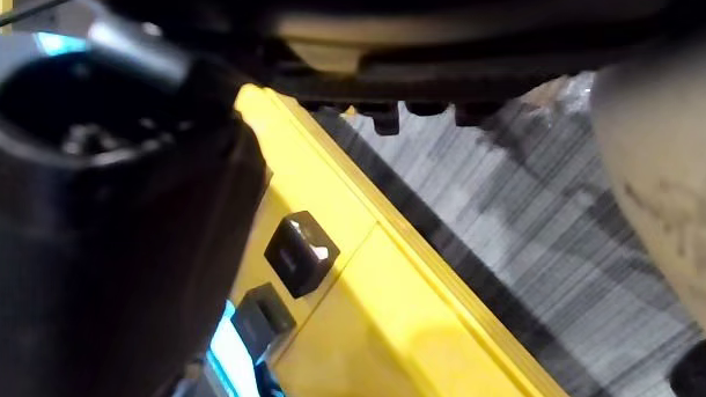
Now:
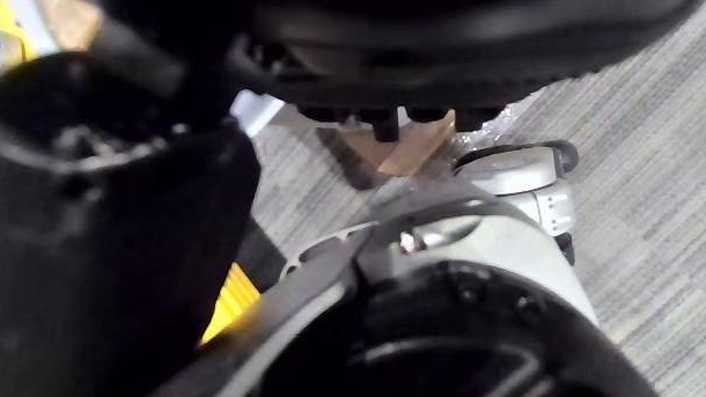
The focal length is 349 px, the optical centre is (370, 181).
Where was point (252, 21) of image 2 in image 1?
on the gripper
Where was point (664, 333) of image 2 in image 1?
out of view
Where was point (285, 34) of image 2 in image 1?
on the gripper
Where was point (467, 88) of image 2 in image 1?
on the gripper
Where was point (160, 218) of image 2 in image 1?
on the gripper
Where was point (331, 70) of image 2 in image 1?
on the gripper
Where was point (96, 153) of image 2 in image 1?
on the gripper
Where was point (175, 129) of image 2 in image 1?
on the gripper
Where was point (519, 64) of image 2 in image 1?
on the gripper
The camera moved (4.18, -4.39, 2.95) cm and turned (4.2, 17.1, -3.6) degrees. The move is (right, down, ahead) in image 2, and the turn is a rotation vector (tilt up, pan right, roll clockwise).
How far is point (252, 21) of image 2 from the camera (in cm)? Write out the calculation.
In image 1: it moves with the camera, so can't triangulate
Depth ≈ 5.1 cm
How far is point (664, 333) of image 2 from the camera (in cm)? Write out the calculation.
In image 1: out of view, so can't triangulate
Depth ≈ 53.3 cm
